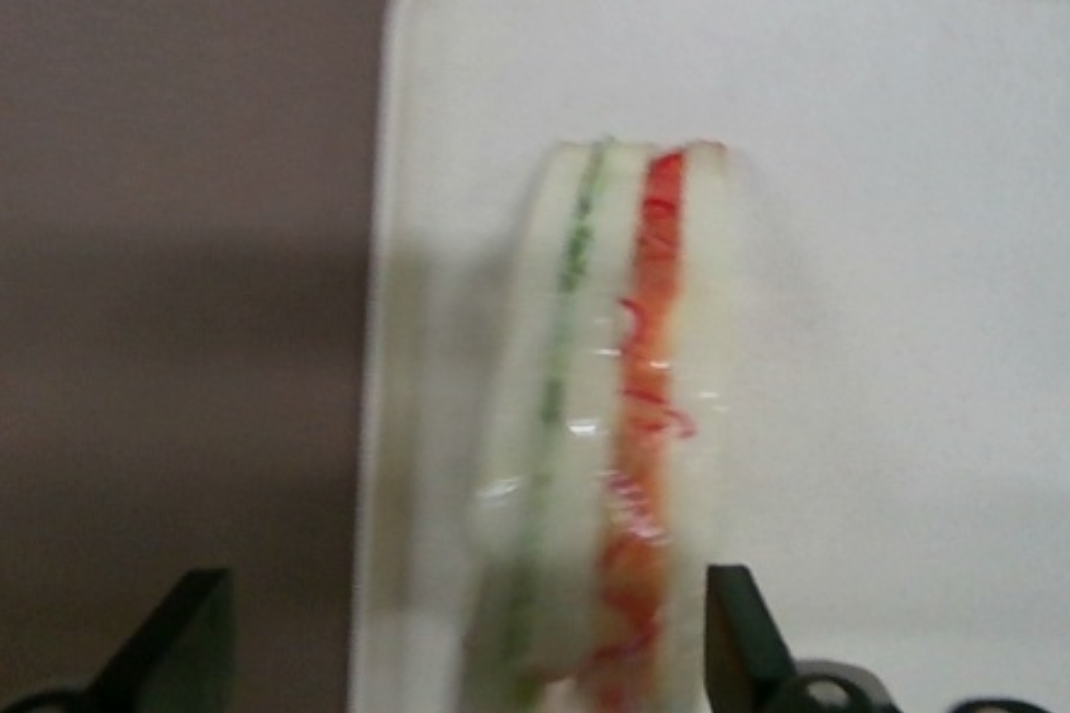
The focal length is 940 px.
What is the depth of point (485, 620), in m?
0.182
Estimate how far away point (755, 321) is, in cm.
26.0
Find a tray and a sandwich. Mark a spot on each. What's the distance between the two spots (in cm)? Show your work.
Tray: at (982, 237), depth ≈ 25.9 cm
Sandwich: at (610, 444), depth ≈ 18.3 cm
Offset in the image plane ≈ 11.1 cm
Depth offset = 25.9 − 18.3 = 7.6 cm
Total distance = √(offset in the image plane² + depth offset²) = √(11.1² + 7.6²) = 13.5 cm
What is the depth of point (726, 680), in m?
0.133
